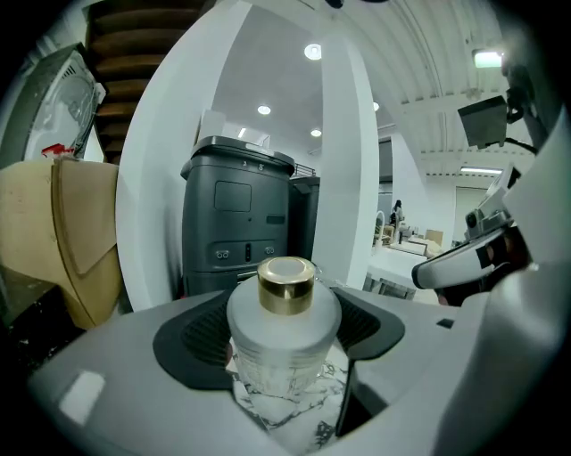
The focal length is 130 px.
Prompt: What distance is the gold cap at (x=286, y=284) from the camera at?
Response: 0.068 m.

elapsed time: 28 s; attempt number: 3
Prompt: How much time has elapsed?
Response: 28 s

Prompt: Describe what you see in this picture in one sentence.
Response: A frosted bottle with a gold cap is right in front of the gripper, with a large dark grey bin, white pillars and a bright workspace behind it.

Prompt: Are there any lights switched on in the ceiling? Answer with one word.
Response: Yes

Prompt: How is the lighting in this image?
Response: The room is brightly lit by ceiling lights, while the corners of the fisheye view are black.

